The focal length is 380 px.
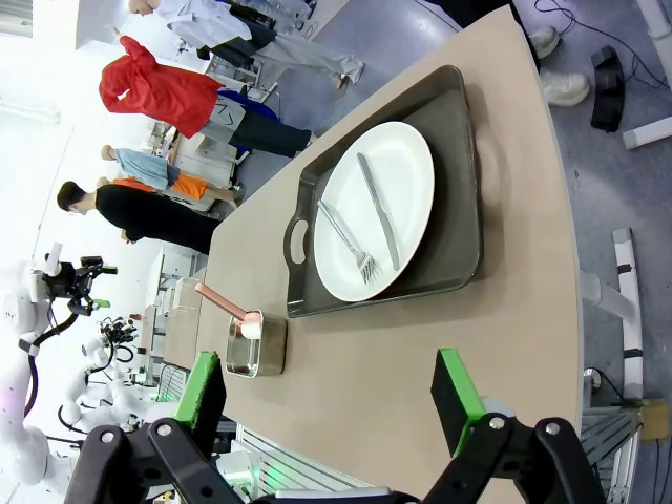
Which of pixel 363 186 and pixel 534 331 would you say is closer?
pixel 534 331

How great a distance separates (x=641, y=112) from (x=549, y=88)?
391 millimetres

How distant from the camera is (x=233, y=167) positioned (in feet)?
15.446

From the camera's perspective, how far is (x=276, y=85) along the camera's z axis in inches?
157.43

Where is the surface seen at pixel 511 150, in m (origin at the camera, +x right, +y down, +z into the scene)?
(0.185, -0.114, 0.363)

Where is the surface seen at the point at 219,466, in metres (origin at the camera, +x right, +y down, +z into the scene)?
(-0.337, 0.600, 0.949)

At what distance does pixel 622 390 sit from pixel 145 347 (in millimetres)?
4572

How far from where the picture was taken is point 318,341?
591 millimetres

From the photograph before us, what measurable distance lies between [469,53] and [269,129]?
7.068 ft

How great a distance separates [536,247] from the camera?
321 mm

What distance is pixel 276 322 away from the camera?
670 mm

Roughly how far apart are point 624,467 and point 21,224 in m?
6.100

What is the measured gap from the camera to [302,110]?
324.7 centimetres

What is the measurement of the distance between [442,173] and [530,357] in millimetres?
239

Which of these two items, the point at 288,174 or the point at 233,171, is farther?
the point at 233,171

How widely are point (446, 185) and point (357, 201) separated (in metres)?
0.165

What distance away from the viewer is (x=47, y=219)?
4.193 metres

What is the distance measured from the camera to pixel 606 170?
103.5 cm

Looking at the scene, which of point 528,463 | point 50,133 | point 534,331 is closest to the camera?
point 528,463

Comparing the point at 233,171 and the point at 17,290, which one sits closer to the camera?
the point at 17,290

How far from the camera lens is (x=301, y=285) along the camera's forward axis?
2.154ft

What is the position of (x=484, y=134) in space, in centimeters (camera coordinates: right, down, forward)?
(16.9, -14.1, 39.9)

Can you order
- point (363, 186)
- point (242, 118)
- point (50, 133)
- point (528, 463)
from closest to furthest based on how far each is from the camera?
point (528, 463), point (363, 186), point (242, 118), point (50, 133)
